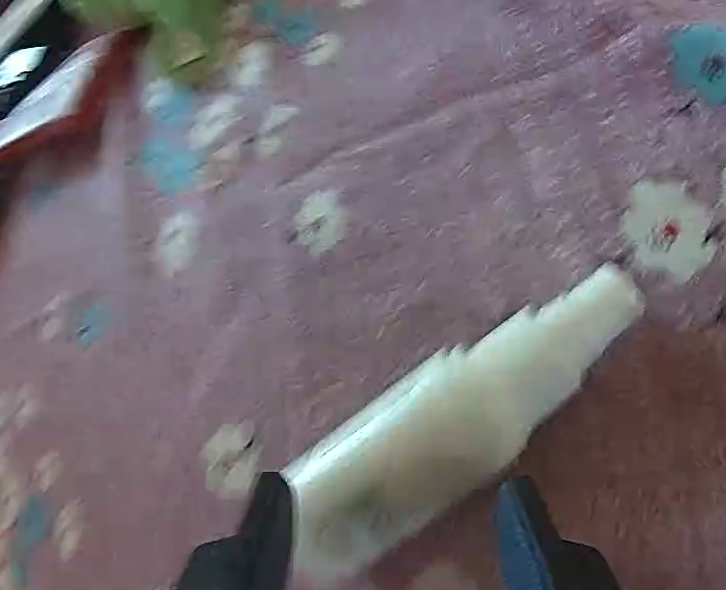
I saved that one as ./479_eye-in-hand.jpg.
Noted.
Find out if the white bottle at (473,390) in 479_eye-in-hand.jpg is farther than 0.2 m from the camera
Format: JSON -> {"answer": false}
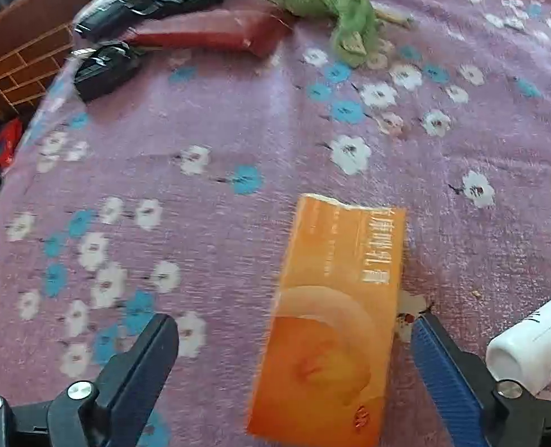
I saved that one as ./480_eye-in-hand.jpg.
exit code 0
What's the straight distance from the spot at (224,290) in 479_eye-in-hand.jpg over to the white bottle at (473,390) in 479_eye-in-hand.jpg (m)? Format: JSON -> {"answer_m": 0.115}
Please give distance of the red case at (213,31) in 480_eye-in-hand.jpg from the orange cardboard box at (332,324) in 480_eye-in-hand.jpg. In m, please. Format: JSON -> {"answer_m": 0.245}
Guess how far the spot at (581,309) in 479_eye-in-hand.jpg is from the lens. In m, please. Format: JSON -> {"answer_m": 0.129}
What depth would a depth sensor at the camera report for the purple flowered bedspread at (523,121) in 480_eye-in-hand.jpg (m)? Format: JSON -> {"answer_m": 0.179}
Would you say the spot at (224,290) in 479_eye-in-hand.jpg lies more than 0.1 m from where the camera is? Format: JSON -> {"answer": true}
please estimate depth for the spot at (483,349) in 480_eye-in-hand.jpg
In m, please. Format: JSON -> {"answer_m": 0.124}
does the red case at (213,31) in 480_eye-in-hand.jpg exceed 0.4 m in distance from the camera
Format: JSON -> {"answer": false}
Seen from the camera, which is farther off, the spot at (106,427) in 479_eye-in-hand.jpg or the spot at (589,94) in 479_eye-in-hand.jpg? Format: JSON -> {"answer": "spot at (106,427) in 479_eye-in-hand.jpg"}
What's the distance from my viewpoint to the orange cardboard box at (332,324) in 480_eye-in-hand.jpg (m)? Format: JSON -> {"answer_m": 0.121}
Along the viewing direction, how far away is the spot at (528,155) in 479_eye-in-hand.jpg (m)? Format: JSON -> {"answer_m": 0.166}
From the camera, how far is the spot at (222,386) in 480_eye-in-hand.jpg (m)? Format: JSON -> {"answer_m": 0.139}
